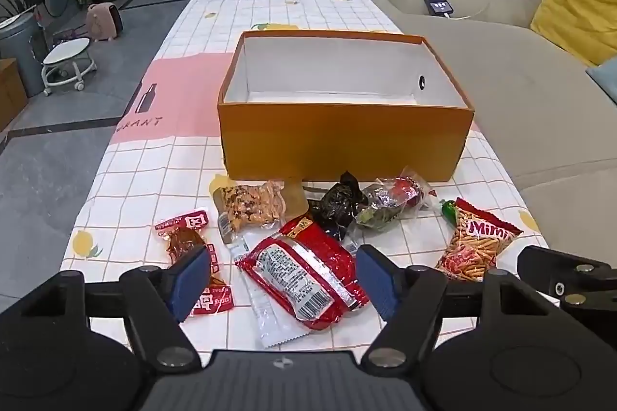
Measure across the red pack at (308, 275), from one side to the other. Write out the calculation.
True span ≈ 8.0 cm
Edge pixels: (281, 305), (338, 243)
Span in the image = √((338 − 281)² + (305 − 243)²) = 84 px
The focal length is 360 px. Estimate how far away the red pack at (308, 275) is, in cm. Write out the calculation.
Distance from the camera = focal length × true span / span in the image = 360 × 8.0 / 84 = 34.3 cm
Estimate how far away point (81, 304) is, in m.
0.070
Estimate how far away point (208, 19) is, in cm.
92.1
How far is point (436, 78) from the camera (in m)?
0.483
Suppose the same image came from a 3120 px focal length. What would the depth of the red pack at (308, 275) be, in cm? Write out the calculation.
Distance from the camera = focal length × true span / span in the image = 3120 × 8.0 / 84 = 297.1 cm
